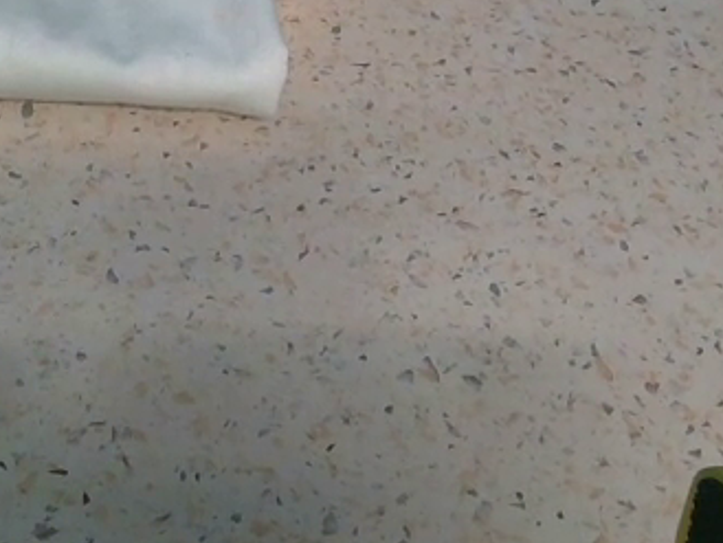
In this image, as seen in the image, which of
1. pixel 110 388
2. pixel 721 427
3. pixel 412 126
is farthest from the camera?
pixel 412 126

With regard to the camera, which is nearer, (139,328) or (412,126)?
(139,328)

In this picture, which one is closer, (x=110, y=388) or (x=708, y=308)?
(x=110, y=388)

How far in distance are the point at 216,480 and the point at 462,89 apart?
136 mm

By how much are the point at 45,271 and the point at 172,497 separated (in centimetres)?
5.9

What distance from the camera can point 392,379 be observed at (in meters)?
0.189

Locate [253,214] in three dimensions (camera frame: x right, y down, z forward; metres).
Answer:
(-0.026, -0.014, 0.207)

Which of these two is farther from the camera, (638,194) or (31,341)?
(638,194)

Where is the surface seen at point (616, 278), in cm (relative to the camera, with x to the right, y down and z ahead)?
(6.1, 0.1, 21.8)

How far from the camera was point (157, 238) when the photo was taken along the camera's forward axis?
0.645 feet

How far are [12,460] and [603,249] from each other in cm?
14.8

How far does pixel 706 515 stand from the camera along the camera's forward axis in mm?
96

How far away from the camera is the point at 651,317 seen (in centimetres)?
21.4

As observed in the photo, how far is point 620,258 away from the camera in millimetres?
223

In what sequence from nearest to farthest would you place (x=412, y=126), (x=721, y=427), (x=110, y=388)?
(x=110, y=388) < (x=721, y=427) < (x=412, y=126)

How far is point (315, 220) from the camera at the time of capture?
210 mm

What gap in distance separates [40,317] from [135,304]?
0.021 m

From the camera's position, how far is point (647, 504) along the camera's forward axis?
18.5cm

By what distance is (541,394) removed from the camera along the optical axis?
195mm

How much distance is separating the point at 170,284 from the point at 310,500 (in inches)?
2.23

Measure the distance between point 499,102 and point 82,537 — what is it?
6.38 inches

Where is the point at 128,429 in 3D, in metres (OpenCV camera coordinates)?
(-0.047, 0.032, 0.169)

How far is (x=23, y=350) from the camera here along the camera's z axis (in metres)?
0.173
